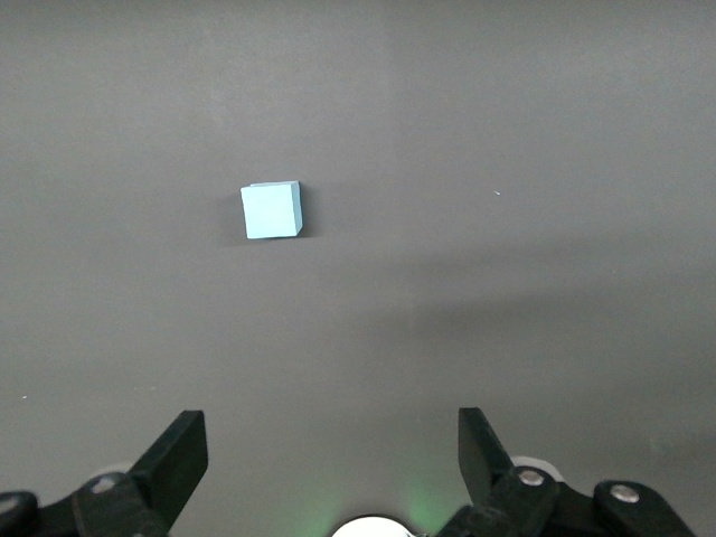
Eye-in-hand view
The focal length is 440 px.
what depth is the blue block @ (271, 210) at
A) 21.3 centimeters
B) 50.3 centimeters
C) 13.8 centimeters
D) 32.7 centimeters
B

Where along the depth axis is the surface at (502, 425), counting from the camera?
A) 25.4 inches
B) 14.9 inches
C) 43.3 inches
A

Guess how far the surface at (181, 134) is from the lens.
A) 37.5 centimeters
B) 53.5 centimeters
B

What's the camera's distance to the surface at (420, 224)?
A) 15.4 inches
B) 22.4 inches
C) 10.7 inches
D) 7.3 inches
B

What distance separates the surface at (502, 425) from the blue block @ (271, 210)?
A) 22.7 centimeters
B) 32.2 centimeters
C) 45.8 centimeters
C

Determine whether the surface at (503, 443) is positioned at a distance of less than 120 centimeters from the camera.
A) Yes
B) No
A

